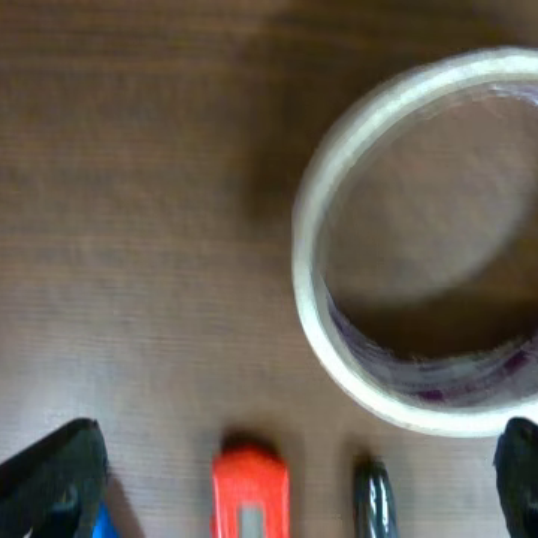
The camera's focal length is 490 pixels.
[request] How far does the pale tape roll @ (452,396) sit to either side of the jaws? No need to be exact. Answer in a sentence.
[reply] Seen from the wrist camera, the pale tape roll @ (452,396) is offset from the fingertips by 4 centimeters right.
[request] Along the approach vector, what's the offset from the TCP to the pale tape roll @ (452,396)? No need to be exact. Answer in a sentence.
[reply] The approach depth from the fingertips to the pale tape roll @ (452,396) is about 3 centimeters.
